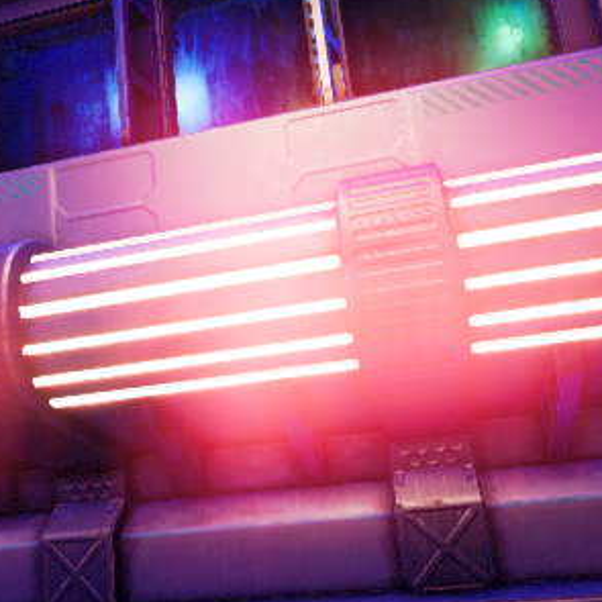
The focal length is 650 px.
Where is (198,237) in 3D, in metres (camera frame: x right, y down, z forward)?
(-0.44, -0.27, 2.76)

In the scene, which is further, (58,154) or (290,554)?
(58,154)

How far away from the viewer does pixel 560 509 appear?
9.92ft

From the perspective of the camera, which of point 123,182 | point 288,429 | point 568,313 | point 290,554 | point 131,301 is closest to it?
point 568,313

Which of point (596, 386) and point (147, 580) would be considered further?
point (147, 580)

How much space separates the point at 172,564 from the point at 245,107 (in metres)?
2.74

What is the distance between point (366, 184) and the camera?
2.58 meters

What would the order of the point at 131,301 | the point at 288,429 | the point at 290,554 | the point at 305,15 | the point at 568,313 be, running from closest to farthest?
the point at 568,313 → the point at 131,301 → the point at 288,429 → the point at 290,554 → the point at 305,15

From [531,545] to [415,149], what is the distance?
1.91 meters

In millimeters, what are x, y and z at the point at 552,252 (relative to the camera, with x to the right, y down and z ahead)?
(917, -180, 2428)

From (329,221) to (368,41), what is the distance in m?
1.99

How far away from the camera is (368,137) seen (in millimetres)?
3216

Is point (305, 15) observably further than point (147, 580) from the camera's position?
Yes

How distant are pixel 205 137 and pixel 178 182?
27cm

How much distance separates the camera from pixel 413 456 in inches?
128

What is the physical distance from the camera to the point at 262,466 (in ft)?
11.4

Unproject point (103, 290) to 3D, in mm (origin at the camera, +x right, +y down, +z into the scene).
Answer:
(-844, -43, 2744)

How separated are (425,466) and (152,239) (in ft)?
5.61

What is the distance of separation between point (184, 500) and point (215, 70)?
106 inches

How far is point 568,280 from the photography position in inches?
95.5

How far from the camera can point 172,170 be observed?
134 inches

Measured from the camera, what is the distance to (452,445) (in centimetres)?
324

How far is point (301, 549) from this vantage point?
126 inches
